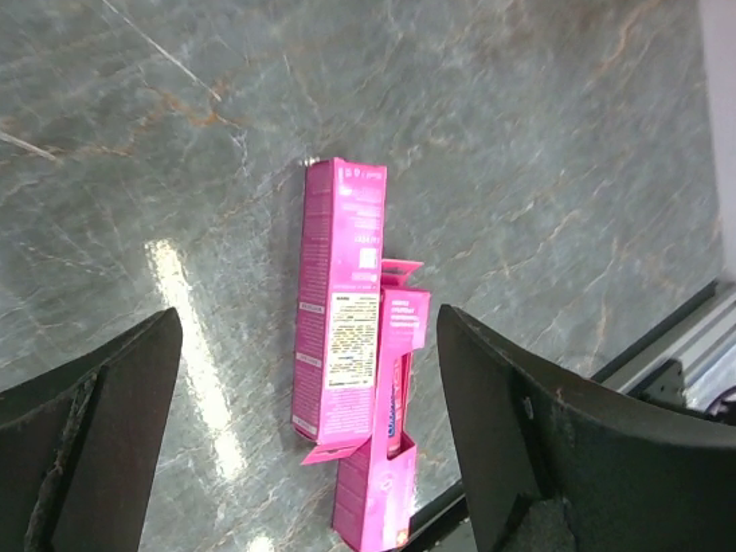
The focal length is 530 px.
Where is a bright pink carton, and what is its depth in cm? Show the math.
Pixel: (343, 203)
Edge pixels: (329, 460), (346, 162)
Span in pixels = √((346 - 329)² + (460 - 162)²) = 298 px
True span ≈ 17.5 cm
Depth = focal length × true span / span in pixels = 530 × 17.5 / 298 = 31.1 cm
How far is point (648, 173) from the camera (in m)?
0.54
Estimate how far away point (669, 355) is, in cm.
57.0
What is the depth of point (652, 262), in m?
0.55
